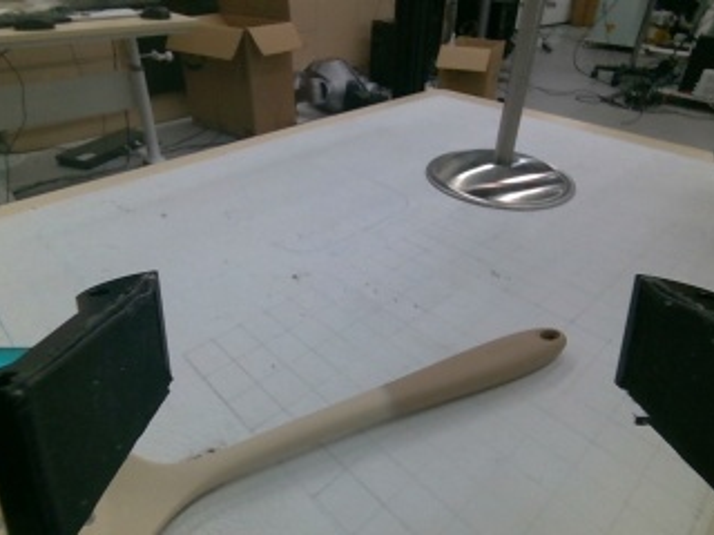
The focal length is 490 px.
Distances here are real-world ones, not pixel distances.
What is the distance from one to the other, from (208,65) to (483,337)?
2.414 meters

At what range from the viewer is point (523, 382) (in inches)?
10.70

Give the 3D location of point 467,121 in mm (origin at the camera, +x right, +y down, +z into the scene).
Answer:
(151, -200, 667)

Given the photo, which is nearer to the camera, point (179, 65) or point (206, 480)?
point (206, 480)

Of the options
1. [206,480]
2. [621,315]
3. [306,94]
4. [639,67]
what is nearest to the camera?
[206,480]

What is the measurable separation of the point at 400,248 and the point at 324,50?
315.2 cm

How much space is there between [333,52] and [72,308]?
10.756 ft

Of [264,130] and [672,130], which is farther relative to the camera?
[672,130]

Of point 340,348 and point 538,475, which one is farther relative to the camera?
point 340,348

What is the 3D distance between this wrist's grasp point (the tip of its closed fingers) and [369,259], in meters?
0.257

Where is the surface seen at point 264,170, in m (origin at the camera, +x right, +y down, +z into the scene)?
(-0.098, -0.103, 0.510)

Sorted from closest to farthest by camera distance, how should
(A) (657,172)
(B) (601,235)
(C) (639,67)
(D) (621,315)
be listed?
(D) (621,315) < (B) (601,235) < (A) (657,172) < (C) (639,67)

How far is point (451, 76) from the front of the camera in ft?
9.310

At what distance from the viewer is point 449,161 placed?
1.713 feet

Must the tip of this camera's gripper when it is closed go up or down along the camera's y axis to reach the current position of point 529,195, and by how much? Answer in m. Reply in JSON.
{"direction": "up", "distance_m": 0.076}

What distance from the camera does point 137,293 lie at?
0.077m

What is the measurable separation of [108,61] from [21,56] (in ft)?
1.081

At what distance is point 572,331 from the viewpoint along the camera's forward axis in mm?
308

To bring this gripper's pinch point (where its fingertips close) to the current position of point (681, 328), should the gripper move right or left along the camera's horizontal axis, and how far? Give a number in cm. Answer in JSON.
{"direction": "right", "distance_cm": 4.6}

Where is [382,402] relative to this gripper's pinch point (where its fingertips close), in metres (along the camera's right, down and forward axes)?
(0.006, 0.060, 0.128)

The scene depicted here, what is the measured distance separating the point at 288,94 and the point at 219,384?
2.378 m

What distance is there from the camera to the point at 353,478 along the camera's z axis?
0.220 meters

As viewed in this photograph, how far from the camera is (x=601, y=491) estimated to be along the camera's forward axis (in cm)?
21.8

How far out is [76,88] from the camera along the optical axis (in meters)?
1.777

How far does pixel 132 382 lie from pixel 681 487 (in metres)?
0.248

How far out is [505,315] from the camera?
31.9cm

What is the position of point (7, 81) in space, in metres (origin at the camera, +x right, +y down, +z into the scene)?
(-1.473, -0.786, 1.986)
